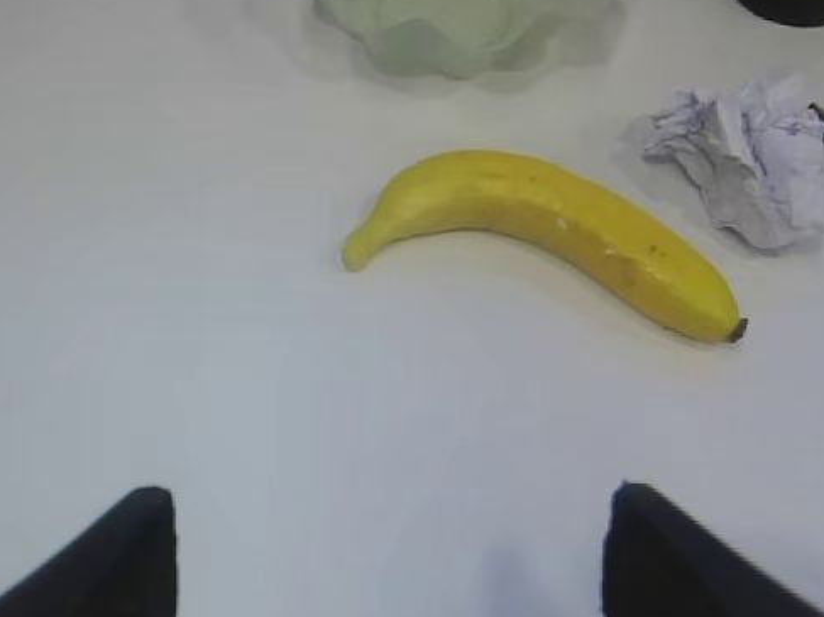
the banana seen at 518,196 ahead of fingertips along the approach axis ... 316mm.
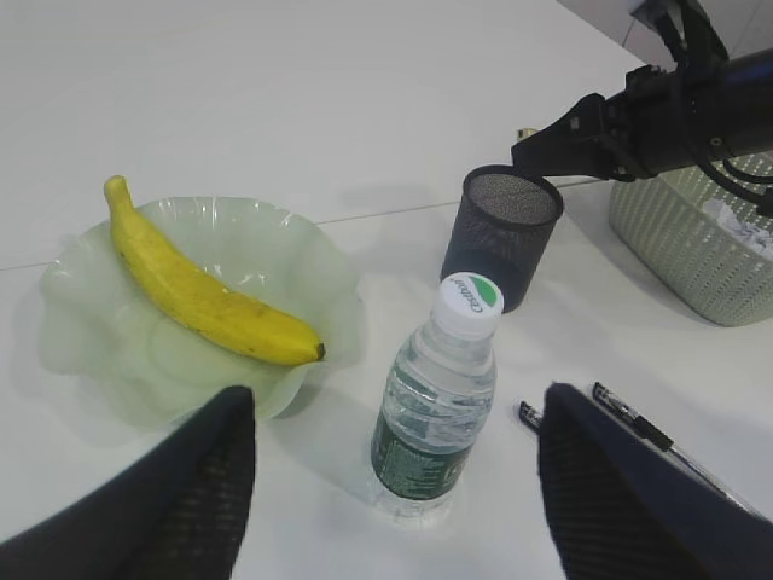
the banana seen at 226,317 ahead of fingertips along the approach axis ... 286mm.
